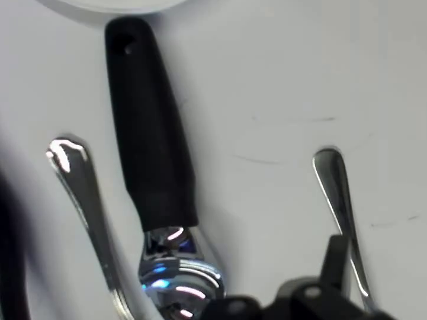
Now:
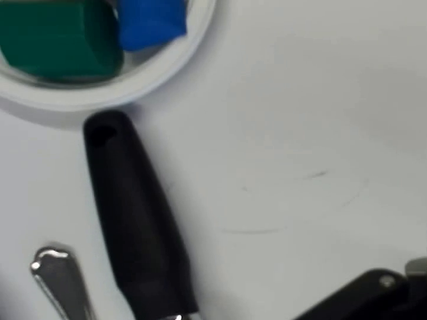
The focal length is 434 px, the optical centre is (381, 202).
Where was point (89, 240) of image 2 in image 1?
[103, 139]
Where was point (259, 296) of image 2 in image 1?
[253, 219]
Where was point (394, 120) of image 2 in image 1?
[409, 81]
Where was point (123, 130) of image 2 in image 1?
[143, 38]
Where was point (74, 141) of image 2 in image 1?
[96, 40]
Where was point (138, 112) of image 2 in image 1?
[160, 22]
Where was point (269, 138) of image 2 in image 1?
[286, 75]
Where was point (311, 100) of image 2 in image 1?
[333, 44]
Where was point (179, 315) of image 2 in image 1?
[181, 227]
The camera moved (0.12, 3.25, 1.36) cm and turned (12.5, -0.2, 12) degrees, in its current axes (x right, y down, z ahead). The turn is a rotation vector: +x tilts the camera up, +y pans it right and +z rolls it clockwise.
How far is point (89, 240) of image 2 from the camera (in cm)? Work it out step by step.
Same point in image 1: (103, 139)
Lens distortion: small
Without the rotation = (103, 139) rotated by (-12.5, 0.2, -12) degrees = (106, 293)
Parallax in y = 293 - 240 = 53 px
Pixels from centre = 293 - 202 = 91 px
Depth = (focal length * move down - pixels from centre * move ahead) / parallax = (434 * 3.25 - 91 * 1.36) / 53 = (1410.5 - 123.76) / 53 = 1286.74 / 53 = 24.3 cm
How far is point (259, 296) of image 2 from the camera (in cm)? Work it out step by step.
Same point in image 1: (253, 219)
Lens distortion: small
Without the rotation = (253, 219) rotated by (-12.5, 0.2, -12) degrees = (266, 343)
Parallax in y = 343 - 296 = 47 px
Pixels from centre = 343 - 202 = 141 px
Depth = (focal length * move down - pixels from centre * move ahead) / parallax = (434 * 3.25 - 141 * 1.36) / 47 = (1410.5 - 191.76) / 47 = 1218.74 / 47 = 25.9 cm
